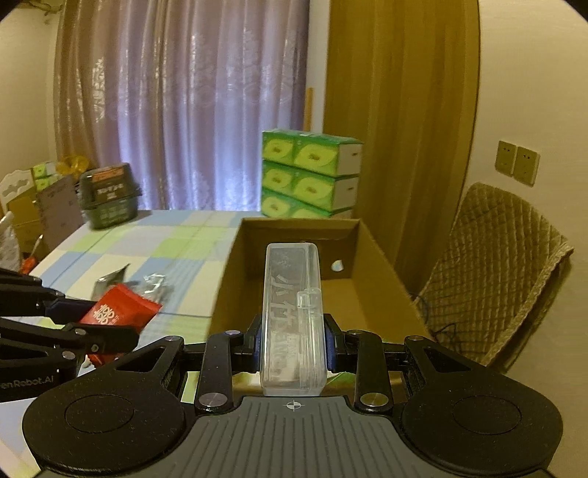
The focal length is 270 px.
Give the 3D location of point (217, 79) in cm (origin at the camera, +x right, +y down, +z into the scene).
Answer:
(-43.9, -101.7, 132.3)

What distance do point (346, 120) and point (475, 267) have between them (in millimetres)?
549

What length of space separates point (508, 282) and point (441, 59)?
26.16 inches

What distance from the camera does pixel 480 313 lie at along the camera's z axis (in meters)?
0.59

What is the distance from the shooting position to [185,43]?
45.83 inches

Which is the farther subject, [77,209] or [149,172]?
[149,172]

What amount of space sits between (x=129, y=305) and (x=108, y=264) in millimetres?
504

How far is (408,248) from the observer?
91.7 cm

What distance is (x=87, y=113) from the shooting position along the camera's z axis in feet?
4.28

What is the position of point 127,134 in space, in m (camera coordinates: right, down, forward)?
(-1.032, -0.752, 1.376)

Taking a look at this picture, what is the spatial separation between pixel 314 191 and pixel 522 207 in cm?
52.3

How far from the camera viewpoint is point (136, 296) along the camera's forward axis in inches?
6.99

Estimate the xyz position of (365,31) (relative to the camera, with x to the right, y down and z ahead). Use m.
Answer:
(0.201, -0.620, 0.558)

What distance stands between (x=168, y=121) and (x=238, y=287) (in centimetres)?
144.8

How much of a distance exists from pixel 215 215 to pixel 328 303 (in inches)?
18.99

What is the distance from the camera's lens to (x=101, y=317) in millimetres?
150

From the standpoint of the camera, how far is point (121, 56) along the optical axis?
1.11m

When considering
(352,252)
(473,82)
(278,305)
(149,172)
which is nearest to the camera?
(278,305)

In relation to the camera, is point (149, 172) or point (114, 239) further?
point (149, 172)

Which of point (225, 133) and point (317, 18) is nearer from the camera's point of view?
point (317, 18)

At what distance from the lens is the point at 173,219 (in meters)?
0.77

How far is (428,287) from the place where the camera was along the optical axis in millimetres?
871

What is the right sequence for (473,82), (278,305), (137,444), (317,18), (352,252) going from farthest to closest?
(317,18) > (473,82) > (352,252) > (278,305) > (137,444)
